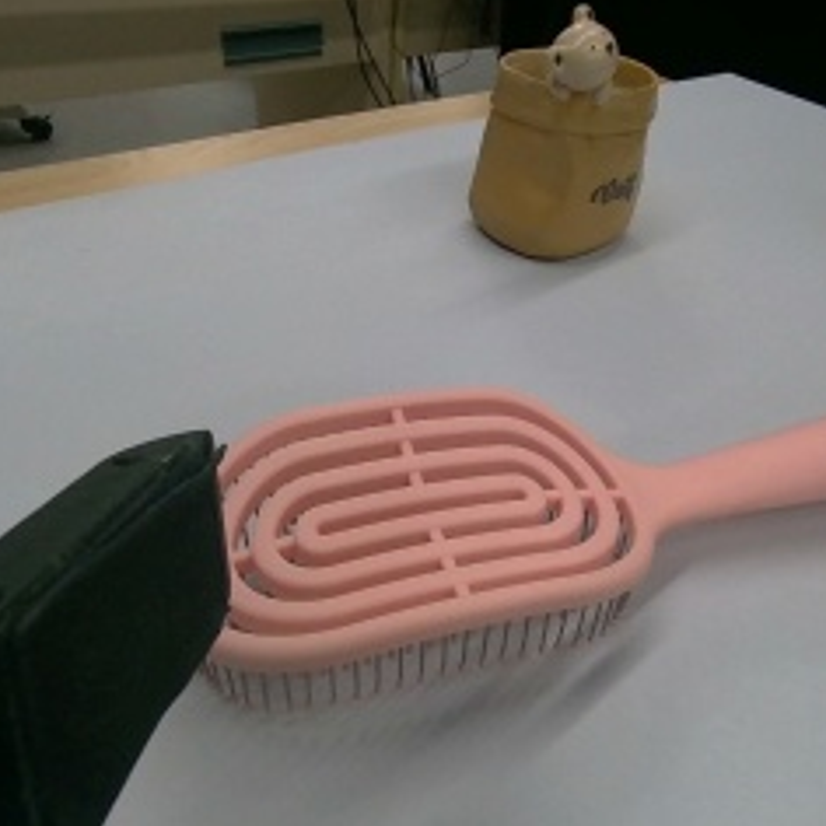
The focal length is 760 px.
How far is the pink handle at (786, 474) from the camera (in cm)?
23.0
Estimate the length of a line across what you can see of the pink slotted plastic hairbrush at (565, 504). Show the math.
True size ~ 6.3 cm
Edge pixels: (549, 412), (590, 640)
Size in pixels = sqrt((590 - 549)**2 + (640 - 412)**2) = 232 px
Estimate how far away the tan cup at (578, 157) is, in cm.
35.7
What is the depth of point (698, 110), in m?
0.58
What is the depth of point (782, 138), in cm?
54.9
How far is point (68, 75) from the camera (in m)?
1.28
